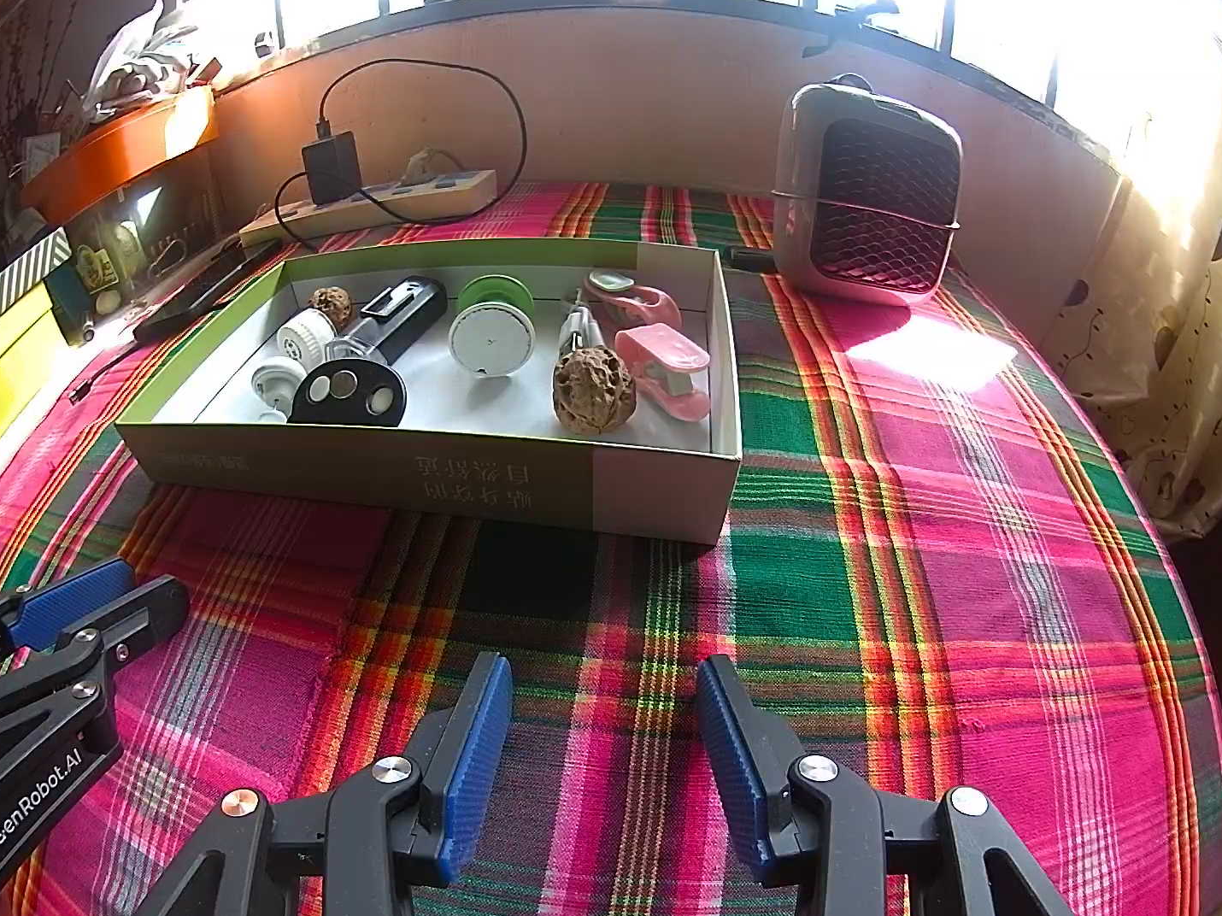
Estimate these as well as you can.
Could you work out how the walnut at (x=595, y=390) must move to reach the small heater at (x=866, y=190), in terms of the camera's left/right, up/down and forward/back? (in m) Use signs: + is right and up and forward.
(+0.144, +0.138, +0.045)
Does the walnut measure narrower than 0.053 metres?
Yes.
